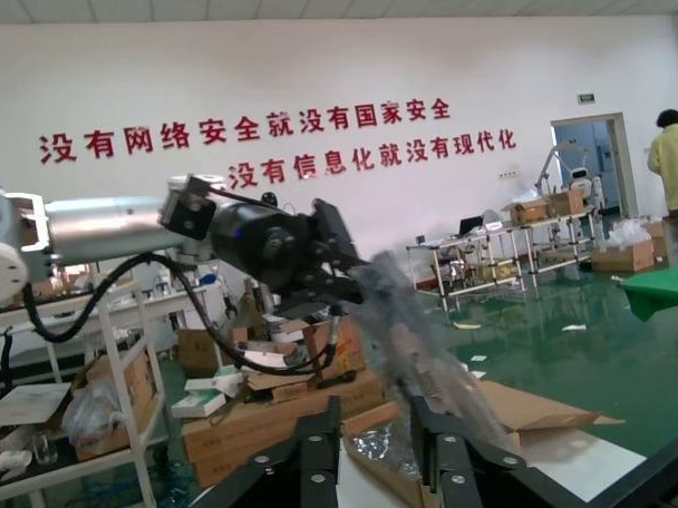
<question>Please report the distance between the lens and the surface at (x=457, y=461). (Unit: centimetres) Leave out the unit.</question>
<answer>12</answer>
<question>Do you think the surface at (x=187, y=48) or the surface at (x=233, y=499) is closer to the camera?</question>
<answer>surface at (x=233, y=499)</answer>
<question>From this vantage point, how far off is the surface at (x=654, y=378)? (Unit: centimetres) Leave out the unit.</question>
<answer>227</answer>
<question>Could you estimate how far the surface at (x=226, y=74) is from the camera? (Unit: centimetres) Leave out the unit.</question>
<answer>465</answer>
